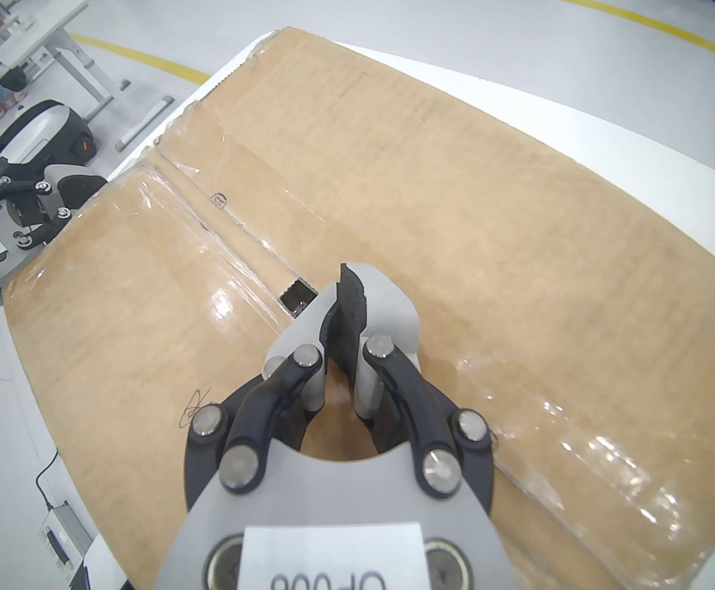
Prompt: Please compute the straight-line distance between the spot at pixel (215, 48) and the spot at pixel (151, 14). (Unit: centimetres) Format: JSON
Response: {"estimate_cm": 147.9}

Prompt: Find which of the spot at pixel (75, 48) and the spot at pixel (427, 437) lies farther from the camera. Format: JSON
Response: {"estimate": "spot at pixel (75, 48)"}

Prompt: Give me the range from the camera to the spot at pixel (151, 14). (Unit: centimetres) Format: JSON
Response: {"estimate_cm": 229.1}

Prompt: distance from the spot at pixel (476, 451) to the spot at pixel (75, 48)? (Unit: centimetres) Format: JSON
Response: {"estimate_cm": 219.2}

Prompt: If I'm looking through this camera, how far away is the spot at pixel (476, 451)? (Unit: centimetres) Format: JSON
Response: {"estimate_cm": 6.4}

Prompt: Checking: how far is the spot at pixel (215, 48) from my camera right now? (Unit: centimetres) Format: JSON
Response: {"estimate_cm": 173.1}

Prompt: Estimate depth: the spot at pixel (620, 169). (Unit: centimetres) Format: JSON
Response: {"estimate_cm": 26.7}

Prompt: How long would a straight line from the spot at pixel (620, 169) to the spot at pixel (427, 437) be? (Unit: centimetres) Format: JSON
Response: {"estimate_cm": 38.9}

